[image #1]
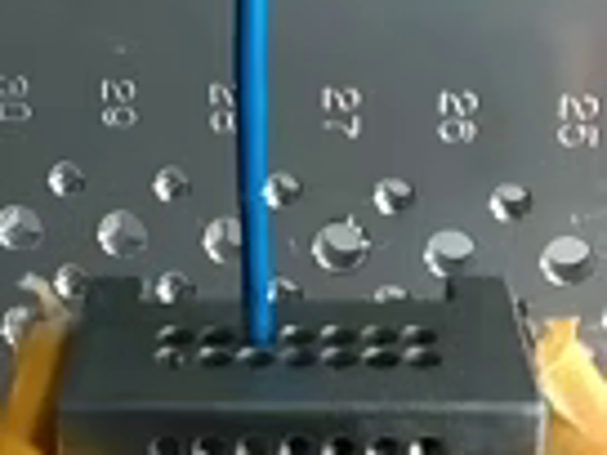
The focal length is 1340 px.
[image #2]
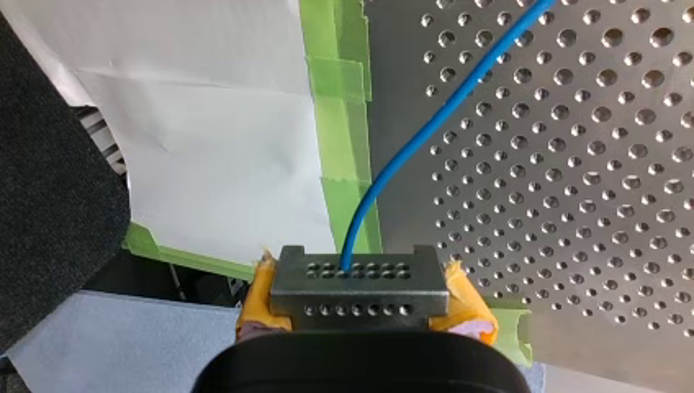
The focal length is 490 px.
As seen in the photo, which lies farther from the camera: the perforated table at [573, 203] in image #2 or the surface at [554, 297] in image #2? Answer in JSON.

{"answer": "surface at [554, 297] in image #2"}

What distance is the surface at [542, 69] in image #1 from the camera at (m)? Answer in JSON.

{"answer_m": 0.223}

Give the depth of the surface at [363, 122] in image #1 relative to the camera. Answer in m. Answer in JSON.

{"answer_m": 0.231}

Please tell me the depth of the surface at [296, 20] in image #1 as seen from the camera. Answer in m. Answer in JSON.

{"answer_m": 0.227}

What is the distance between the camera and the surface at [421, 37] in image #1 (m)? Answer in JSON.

{"answer_m": 0.224}

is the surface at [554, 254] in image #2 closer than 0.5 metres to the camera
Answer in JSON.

{"answer": true}

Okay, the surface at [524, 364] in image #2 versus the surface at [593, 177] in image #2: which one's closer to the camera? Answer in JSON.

{"answer": "surface at [593, 177] in image #2"}

